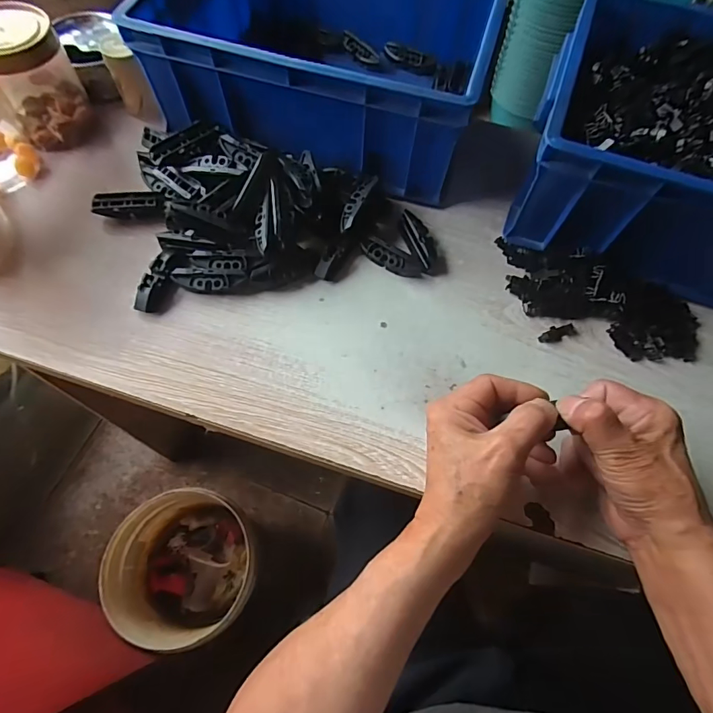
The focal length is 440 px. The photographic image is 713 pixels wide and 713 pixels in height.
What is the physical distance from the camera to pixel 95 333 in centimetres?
40.4

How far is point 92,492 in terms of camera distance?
105.7 cm

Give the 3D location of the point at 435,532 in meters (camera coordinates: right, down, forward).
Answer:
(0.051, 0.113, 0.280)

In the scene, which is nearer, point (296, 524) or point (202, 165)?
point (202, 165)

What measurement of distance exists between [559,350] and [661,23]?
34.9 cm

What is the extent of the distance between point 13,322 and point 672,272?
0.614 meters

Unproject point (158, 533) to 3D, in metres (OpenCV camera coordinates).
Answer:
(-0.421, 0.375, 0.929)

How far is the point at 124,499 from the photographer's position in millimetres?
1051

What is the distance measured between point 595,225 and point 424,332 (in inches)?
7.18

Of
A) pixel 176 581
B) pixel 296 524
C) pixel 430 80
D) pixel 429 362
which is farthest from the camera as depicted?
pixel 296 524

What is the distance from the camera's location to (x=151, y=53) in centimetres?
40.9

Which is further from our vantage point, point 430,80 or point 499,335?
point 430,80

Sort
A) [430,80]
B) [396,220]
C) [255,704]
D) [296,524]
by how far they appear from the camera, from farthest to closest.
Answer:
[296,524] > [430,80] > [396,220] > [255,704]

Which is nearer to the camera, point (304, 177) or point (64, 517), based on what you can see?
point (304, 177)

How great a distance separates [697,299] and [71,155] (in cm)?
68.1

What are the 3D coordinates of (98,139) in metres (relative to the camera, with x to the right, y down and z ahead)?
(-0.296, -0.249, 0.502)

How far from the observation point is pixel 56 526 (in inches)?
39.80

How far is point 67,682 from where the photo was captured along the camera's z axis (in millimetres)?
530

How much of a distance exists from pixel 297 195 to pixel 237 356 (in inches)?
6.41

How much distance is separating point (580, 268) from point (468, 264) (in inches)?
4.15

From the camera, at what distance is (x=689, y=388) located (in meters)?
0.401

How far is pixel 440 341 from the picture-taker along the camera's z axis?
413 millimetres

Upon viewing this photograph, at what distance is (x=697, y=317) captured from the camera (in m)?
0.423
